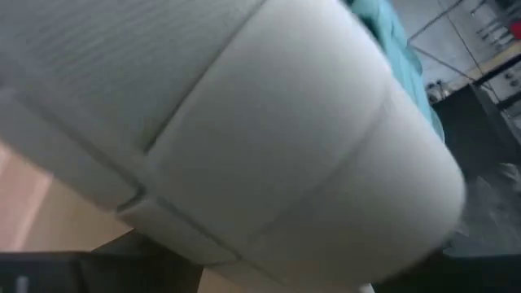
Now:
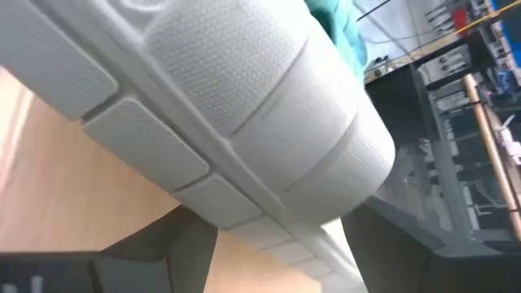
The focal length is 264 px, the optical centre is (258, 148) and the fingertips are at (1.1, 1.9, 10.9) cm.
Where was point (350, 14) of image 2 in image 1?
[393, 22]
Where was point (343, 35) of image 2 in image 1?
[389, 38]
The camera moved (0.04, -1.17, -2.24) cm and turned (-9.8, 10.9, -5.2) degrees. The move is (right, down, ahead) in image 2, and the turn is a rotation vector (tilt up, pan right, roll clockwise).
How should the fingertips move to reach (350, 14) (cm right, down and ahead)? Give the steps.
Match in image 1: (393, 22)
Lens distortion: small
Corrected for the turn = (393, 22) rotated by (9.8, -10.9, 5.2) degrees = (357, -14)
Disparity in y = -14 - 14 = -28 px
Pixels from centre = -14 - 148 = -162 px
Depth = (focal length * move down - pixels from centre * move ahead) / disparity = (264 * (-1.17) - (-162) * (-2.24)) / (-28) = (-308.88 - 362.88) / (-28) = -671.76 / (-28) = 24.0 cm
Right of the camera: about 8.5 cm
Down from the camera: about -12.4 cm
From the fingertips = (right, down, depth) - fingertips = (8.5, -12.4, 24.0) - (1.1, 1.9, 10.9) = (7.4, -14.3, 13.1) cm
Between the fingers? no
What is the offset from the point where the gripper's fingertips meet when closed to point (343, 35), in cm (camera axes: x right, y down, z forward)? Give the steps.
Match in image 1: (389, 38)
Lens distortion: small
Corrected for the turn = (389, 38) rotated by (9.8, -10.9, 5.2) degrees = (350, 2)
Disparity in y = 2 - 35 = -33 px
Pixels from centre = 2 - 148 = -146 px
Depth = (focal length * move down - pixels from centre * move ahead) / disparity = (264 * (-1.17) - (-146) * (-2.24)) / (-33) = (-308.88 - 327.04) / (-33) = -635.92 / (-33) = 19.3 cm
Right of the camera: about 6.3 cm
Down from the camera: about -8.4 cm
From the fingertips = (right, down, depth) - fingertips = (6.3, -8.4, 19.3) - (1.1, 1.9, 10.9) = (5.2, -10.3, 8.4) cm
Between the fingers? no
